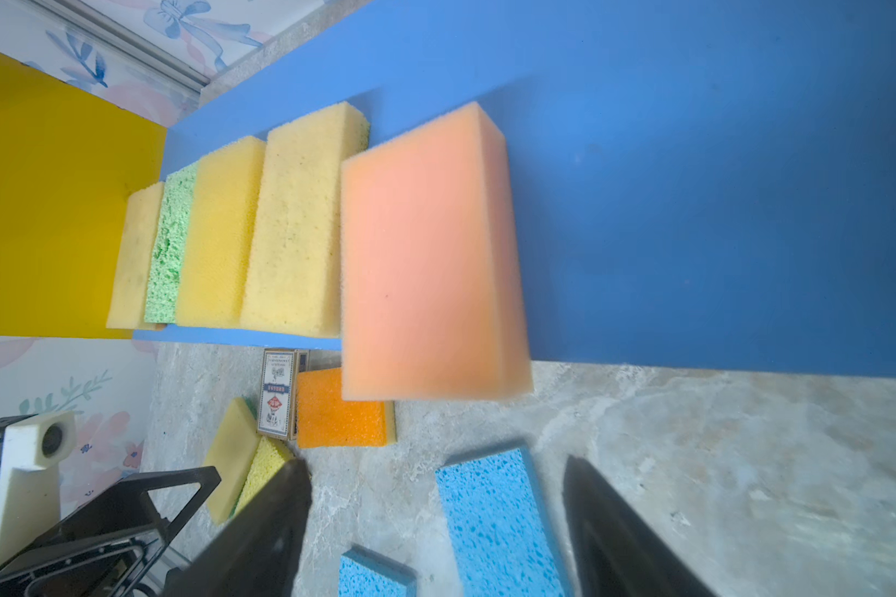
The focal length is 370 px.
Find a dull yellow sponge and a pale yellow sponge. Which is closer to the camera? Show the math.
Dull yellow sponge: at (144, 201), depth ≈ 31.7 cm
Pale yellow sponge: at (213, 274), depth ≈ 22.4 cm
Depths: 22.4 < 31.7
Answer: pale yellow sponge
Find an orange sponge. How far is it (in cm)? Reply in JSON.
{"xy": [337, 423], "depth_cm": 34.9}
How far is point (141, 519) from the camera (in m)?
0.30
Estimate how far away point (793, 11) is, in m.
0.11
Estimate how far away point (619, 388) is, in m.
0.25
